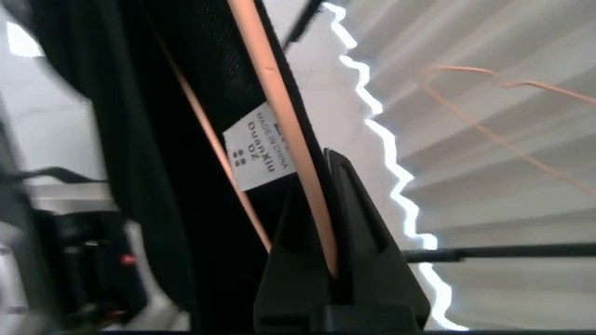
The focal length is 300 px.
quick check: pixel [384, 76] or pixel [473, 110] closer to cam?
pixel [473, 110]
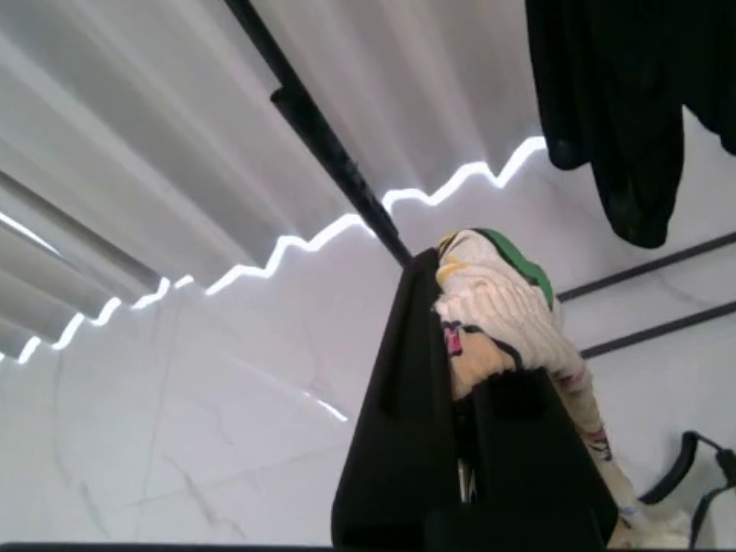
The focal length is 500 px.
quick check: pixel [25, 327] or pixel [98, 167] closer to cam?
pixel [98, 167]
